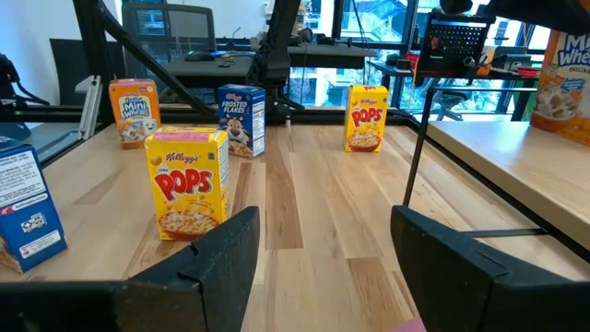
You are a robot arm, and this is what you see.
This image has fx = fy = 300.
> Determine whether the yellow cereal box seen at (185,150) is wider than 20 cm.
no
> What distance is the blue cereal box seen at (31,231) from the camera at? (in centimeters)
28.6
